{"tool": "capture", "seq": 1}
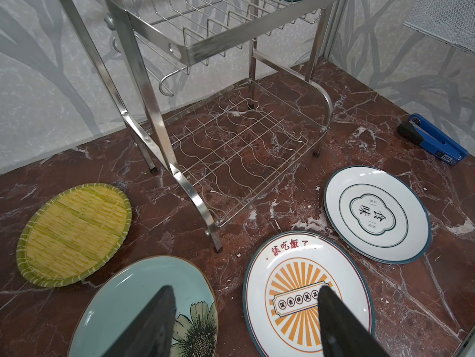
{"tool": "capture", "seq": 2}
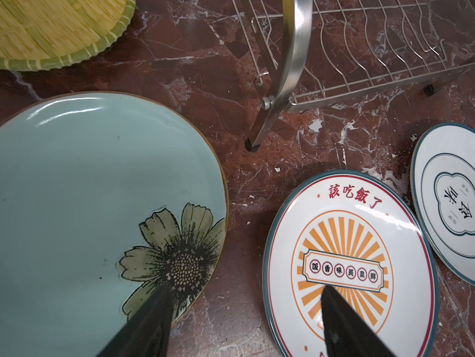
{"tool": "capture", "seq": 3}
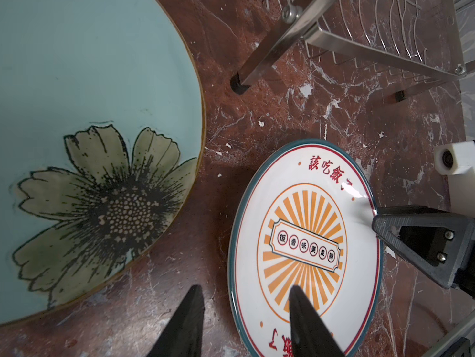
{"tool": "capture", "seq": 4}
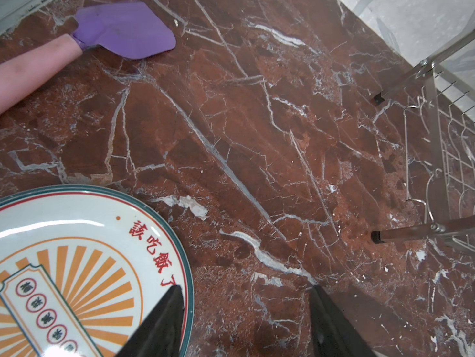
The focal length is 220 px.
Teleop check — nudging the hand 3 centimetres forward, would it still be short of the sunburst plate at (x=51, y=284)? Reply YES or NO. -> YES
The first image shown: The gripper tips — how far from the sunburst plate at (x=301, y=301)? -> The sunburst plate at (x=301, y=301) sits 30 centimetres from the gripper's fingertips.
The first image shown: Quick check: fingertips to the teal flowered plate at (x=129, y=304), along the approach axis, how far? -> The along-axis distance from the fingertips to the teal flowered plate at (x=129, y=304) works out to 16 centimetres.
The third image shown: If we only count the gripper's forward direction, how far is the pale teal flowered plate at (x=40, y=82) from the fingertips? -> Measured along the approach axis, the fingertips are short of the pale teal flowered plate at (x=40, y=82) by 7 centimetres.
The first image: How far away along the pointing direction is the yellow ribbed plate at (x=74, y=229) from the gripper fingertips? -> The remaining forward travel before the fingers are even with the yellow ribbed plate at (x=74, y=229) is 26 centimetres.
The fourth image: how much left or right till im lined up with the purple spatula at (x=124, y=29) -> Measured left/right from the fingertips, the purple spatula at (x=124, y=29) sits 12 centimetres to the left.
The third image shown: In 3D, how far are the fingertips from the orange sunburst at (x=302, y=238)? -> From the end effector fingertips to the orange sunburst at (x=302, y=238) it is 13 centimetres.
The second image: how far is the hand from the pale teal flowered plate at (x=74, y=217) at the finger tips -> Measured from the fingertips, the pale teal flowered plate at (x=74, y=217) is 17 centimetres away.
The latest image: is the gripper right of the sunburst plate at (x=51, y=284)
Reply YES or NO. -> YES
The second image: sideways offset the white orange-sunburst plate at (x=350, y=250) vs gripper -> The lateral shift required before the jaws line up with the white orange-sunburst plate at (x=350, y=250) is 11 centimetres to the right.
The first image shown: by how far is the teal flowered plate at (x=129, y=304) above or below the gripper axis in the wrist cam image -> To line the gripper up with the teal flowered plate at (x=129, y=304) in its own frame, it must move 23 centimetres down.
